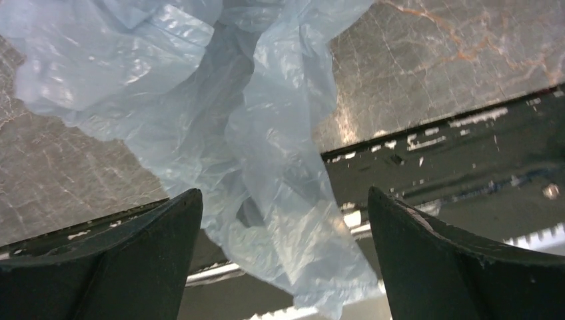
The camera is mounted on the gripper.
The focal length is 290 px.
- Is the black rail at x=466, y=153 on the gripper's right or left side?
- right
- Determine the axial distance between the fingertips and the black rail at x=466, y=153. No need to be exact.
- 3 in
